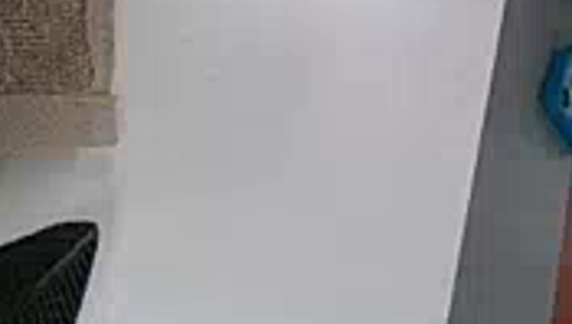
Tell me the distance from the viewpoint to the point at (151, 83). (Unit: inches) Maybe 9.4 in.
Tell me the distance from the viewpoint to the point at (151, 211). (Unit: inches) Maybe 9.5 in.
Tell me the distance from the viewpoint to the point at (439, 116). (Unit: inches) Maybe 13.0 in.
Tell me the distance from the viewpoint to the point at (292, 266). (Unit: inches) Maybe 11.0 in.
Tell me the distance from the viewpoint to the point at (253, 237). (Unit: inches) Maybe 10.5 in.
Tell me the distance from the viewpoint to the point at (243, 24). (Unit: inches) Maybe 10.3 in.
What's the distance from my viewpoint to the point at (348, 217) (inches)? Its depth is about 11.7 in.
